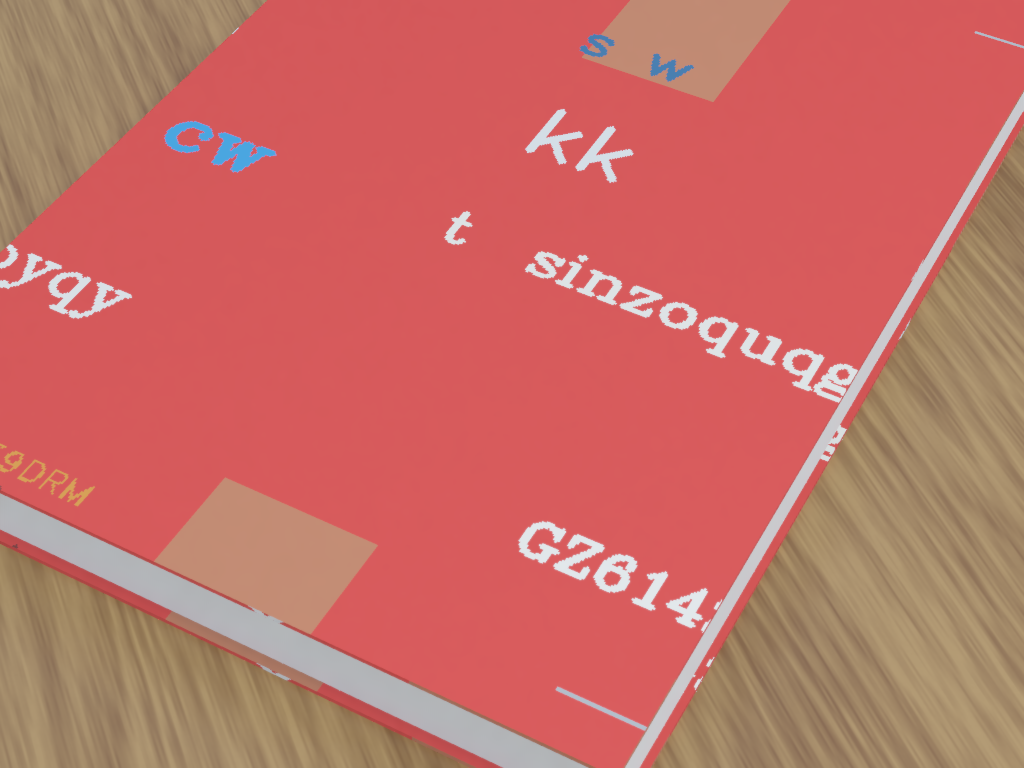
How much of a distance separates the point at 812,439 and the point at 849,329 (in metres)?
0.028

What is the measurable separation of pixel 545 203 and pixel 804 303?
54 mm

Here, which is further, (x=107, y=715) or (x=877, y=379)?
(x=877, y=379)

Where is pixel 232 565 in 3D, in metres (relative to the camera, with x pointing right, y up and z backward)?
(-0.045, -0.029, -0.322)

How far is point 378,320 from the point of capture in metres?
0.360

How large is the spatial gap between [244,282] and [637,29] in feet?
0.354

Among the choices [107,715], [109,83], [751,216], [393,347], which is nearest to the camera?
[107,715]

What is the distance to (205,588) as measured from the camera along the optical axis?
320 mm

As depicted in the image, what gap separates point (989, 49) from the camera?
41.6 cm

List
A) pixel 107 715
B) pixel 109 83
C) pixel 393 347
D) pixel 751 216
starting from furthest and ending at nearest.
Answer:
1. pixel 109 83
2. pixel 751 216
3. pixel 393 347
4. pixel 107 715

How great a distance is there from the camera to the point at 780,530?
34.8cm

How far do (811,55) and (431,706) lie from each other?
17.3 cm

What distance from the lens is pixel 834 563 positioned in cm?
34.4

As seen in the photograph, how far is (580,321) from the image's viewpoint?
361 millimetres

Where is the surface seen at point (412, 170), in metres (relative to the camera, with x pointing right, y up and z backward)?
(-0.019, 0.041, -0.389)

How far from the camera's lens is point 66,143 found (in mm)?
419

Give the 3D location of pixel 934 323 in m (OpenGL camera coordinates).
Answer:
(0.081, 0.012, -0.384)

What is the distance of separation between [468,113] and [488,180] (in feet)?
0.068

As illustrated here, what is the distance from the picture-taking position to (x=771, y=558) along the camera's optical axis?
1.127 feet

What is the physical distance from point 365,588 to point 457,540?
0.69 inches

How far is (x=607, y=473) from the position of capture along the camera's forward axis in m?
0.336

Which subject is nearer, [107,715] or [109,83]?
[107,715]
